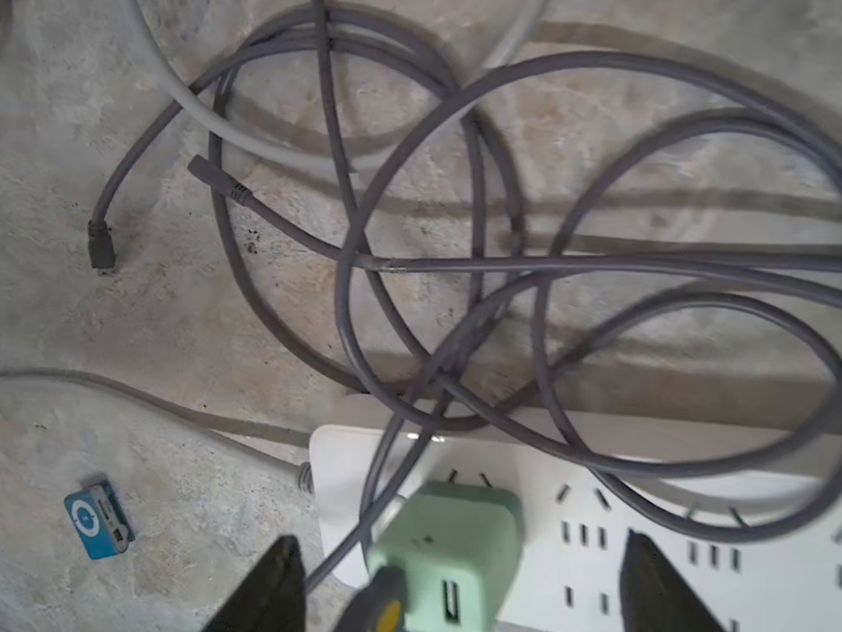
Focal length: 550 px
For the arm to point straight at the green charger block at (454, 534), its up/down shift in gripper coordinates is 8 centimetres down.
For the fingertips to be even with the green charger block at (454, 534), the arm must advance 6 centimetres.
